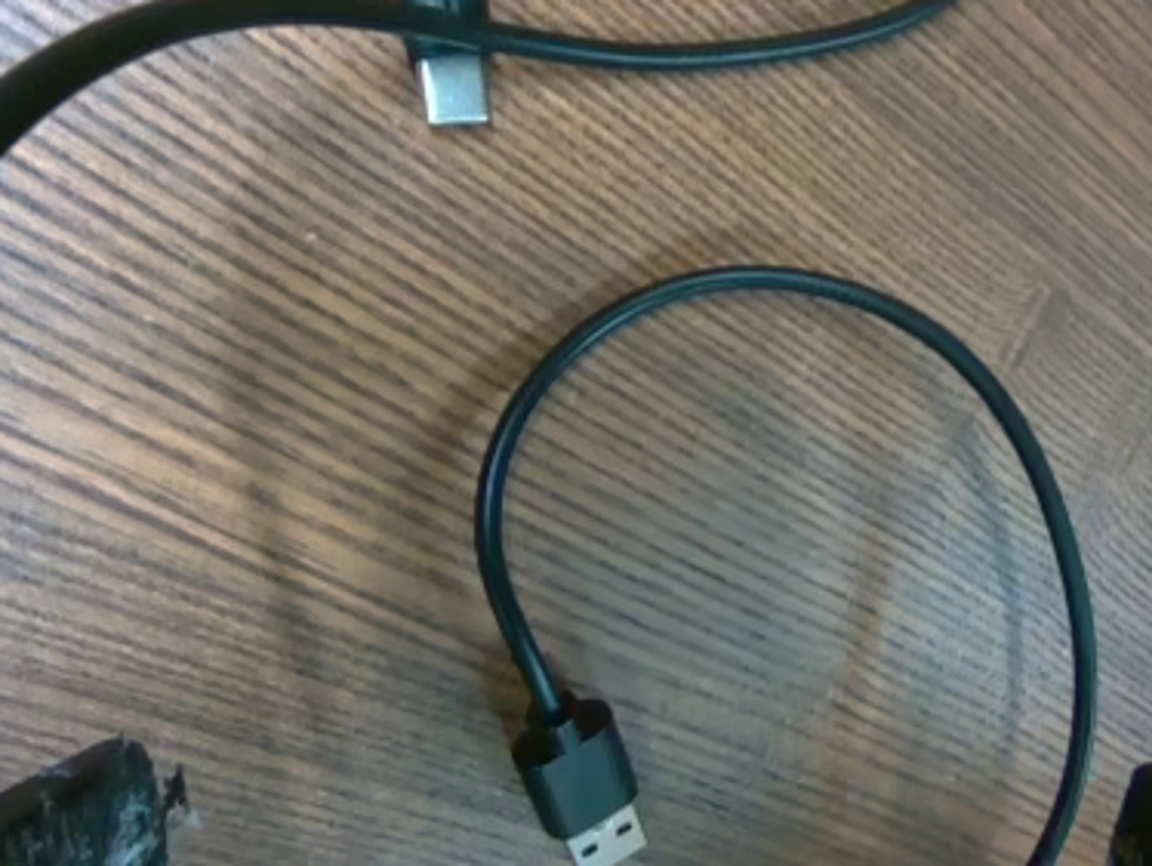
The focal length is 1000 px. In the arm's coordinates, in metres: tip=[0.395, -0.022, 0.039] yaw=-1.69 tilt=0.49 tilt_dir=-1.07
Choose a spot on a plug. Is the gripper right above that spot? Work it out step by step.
Plug: at (571, 756)
Going straight down, the gripper lands at: (507, 636)
Gap right in the image ≈ 0.008 m
Gap up in the image ≈ -0.018 m
Image right, in the arm's axes = (cos(yaw), sin(yaw)) = (cos(-1.69), sin(-1.69)) = (-0.119, -0.993)
Image up, in the arm's axes = (-sin(yaw), cos(yaw)) = (0.993, -0.119)
Move = gap right × image right + gap up × image up = 0.008 × (-0.119, -0.993) + (-0.018) × (0.993, -0.119) = (-0.019, -0.006) m
Target = tip + move = (0.395, -0.022) + (-0.019, -0.006) = (0.376, -0.028) m
Length of the move = √((-0.019)² + (-0.006)²) = 0.01992 m
Lined up (within 0.02 m)? 0.01992 < 0.02, so yes
